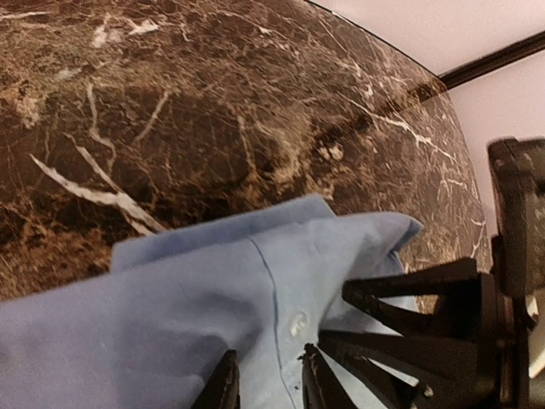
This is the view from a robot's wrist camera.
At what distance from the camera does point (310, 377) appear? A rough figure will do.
About 0.07 m from the camera.
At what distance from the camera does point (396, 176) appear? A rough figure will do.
About 0.26 m from the camera.
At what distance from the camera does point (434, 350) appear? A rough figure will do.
About 0.10 m from the camera.
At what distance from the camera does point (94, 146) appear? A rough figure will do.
About 0.12 m from the camera.
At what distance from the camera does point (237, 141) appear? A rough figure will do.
About 0.16 m from the camera.
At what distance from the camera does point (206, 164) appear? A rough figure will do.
About 0.15 m from the camera.
